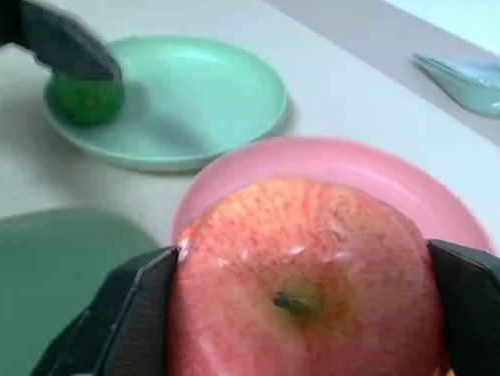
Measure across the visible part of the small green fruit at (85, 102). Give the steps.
True span ≈ 5.5 cm
Endpoints: (45, 97), (121, 107)
Span in pixels = sqrt((121 - 45)^2 + (107 - 97)^2) = 77 px
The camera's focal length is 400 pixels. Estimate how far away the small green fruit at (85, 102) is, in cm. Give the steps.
Depth = focal length * true span / span in pixels = 400 * 5.5 / 77 = 28.6 cm
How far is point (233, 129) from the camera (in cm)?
33.3
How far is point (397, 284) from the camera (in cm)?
8.2
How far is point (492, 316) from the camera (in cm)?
6.9
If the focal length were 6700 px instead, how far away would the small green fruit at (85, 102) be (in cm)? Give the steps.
Depth = focal length * true span / span in pixels = 6700 * 5.5 / 77 = 478.6 cm
